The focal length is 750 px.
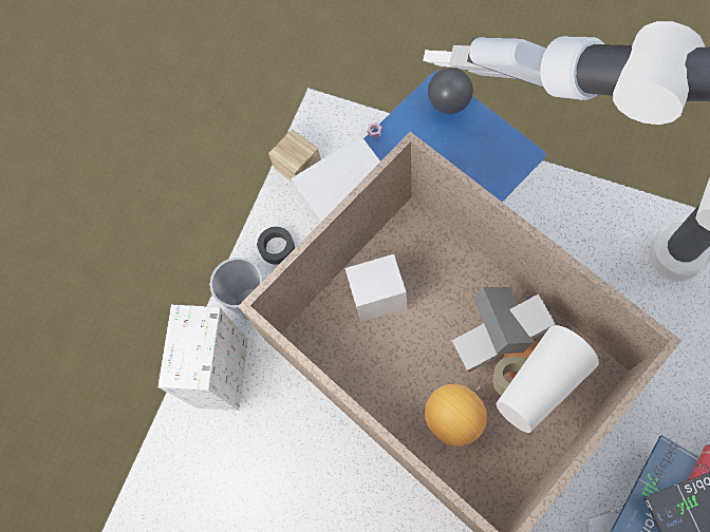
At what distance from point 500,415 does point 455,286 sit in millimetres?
184

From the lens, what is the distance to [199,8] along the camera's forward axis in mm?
2282

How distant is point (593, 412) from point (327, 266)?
0.394 metres

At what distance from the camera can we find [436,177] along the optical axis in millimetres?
957

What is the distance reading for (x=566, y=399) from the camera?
97.5 centimetres

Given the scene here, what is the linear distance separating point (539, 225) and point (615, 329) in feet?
0.695

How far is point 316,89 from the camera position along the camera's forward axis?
2.161 metres

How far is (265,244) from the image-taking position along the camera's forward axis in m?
1.078

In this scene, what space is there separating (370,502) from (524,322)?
301 mm

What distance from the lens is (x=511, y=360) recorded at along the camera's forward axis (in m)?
0.925

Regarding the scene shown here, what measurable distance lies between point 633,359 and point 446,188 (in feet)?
1.050

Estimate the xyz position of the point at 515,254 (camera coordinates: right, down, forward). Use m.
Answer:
(0.206, -0.014, 0.962)

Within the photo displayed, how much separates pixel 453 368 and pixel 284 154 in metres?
0.381

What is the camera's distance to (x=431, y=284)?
1.040m

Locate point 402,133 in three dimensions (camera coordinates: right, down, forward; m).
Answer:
(0.070, -0.198, 1.123)

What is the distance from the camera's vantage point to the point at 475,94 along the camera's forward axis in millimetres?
2118

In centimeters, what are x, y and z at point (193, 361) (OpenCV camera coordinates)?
(-18.4, 10.9, 87.0)

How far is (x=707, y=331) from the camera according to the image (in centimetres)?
99.5
